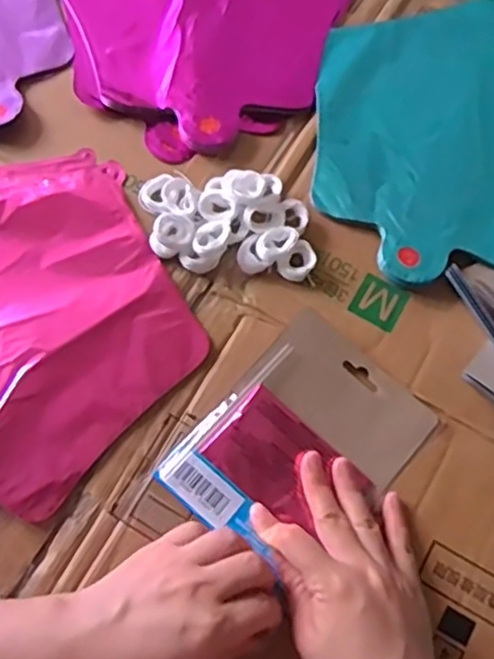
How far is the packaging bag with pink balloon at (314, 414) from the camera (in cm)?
44.3
